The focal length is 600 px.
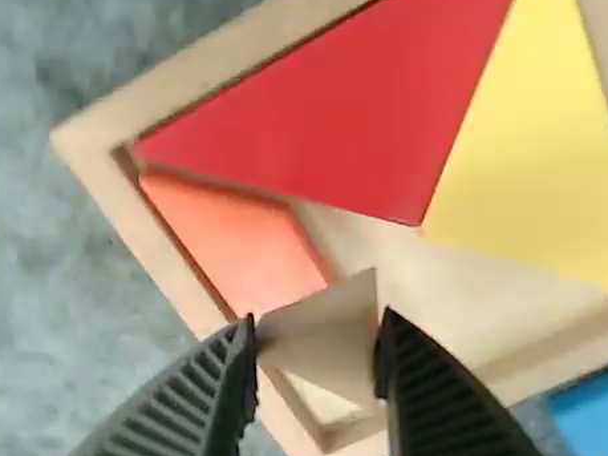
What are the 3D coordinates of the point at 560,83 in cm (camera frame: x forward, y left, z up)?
(13.5, -5.8, 3.2)

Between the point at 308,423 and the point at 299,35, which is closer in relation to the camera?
the point at 299,35

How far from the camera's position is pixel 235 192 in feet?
0.486

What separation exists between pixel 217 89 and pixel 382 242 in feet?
0.188

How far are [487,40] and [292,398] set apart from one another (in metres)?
0.109

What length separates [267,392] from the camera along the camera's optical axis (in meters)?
0.170

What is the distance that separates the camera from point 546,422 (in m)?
0.182

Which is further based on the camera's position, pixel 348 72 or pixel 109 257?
pixel 109 257

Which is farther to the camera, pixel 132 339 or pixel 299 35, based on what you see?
pixel 132 339

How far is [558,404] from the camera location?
17.6 cm

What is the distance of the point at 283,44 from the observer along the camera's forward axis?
13.1cm

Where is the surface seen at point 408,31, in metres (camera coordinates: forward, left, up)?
(0.129, -0.022, 0.042)

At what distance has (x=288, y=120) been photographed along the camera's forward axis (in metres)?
0.137

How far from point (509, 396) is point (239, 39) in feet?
0.394

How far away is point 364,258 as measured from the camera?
160 mm

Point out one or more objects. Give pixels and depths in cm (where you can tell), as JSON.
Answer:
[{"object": "pale wood-coloured triangle", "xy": [328, 341]}, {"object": "red triangle", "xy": [359, 105], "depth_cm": 13.6}]

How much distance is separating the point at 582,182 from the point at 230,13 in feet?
0.301

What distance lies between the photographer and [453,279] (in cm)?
16.1
